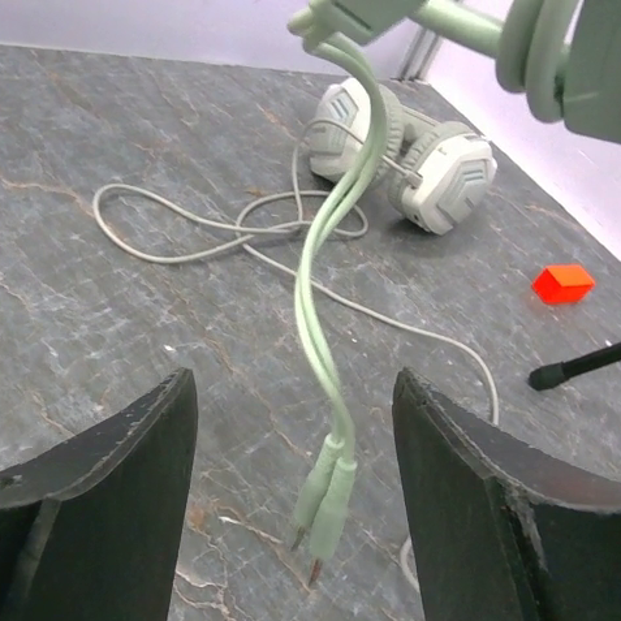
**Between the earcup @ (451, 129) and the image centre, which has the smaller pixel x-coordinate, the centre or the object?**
The centre.

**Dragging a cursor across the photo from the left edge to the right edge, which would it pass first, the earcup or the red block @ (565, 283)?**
The earcup.

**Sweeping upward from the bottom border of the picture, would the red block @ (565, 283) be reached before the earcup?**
Yes.

